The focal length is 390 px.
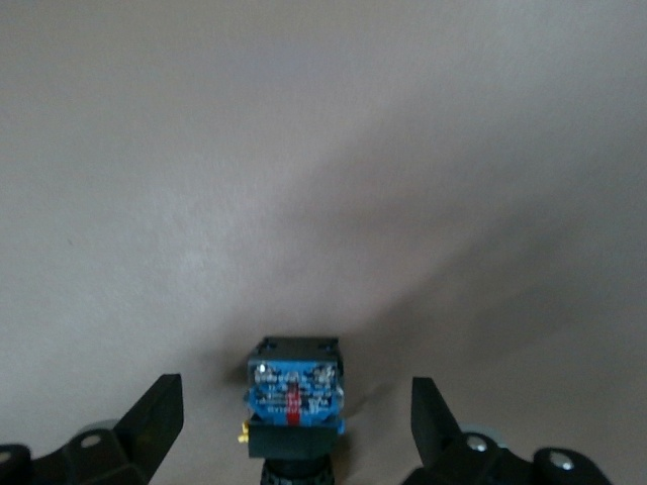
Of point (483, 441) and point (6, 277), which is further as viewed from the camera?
point (6, 277)

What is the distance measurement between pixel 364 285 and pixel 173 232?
84 mm

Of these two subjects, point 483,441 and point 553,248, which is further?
point 553,248

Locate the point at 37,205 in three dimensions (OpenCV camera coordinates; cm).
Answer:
(-12.5, -1.7, 16.8)

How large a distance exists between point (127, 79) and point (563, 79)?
17.6cm

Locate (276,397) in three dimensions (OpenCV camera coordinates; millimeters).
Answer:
(-18, 57, 145)

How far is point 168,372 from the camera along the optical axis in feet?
0.558

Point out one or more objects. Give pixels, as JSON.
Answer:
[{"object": "yellow-capped button", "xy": [244, 433]}]

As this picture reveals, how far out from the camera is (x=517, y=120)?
0.153 m

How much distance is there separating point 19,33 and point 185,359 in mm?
154

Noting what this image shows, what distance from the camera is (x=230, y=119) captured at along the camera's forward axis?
0.526 feet

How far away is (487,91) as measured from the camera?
153 mm

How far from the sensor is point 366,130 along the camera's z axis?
157 millimetres

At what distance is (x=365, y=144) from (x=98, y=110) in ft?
0.372

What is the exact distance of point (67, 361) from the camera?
173 millimetres

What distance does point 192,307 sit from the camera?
16.7cm

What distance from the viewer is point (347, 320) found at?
0.536ft
